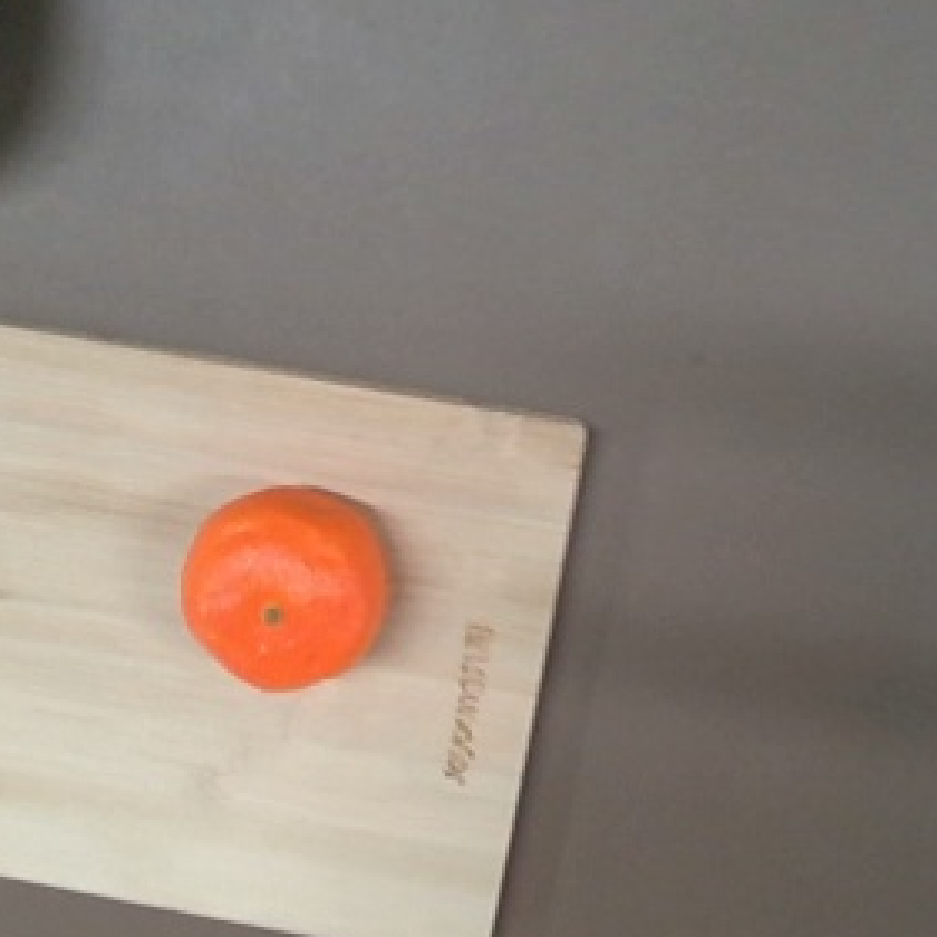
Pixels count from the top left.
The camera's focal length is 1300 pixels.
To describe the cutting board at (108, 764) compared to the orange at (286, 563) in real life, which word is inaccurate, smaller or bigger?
smaller
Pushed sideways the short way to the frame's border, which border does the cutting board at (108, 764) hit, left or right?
left
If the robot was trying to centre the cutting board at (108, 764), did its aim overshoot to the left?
no
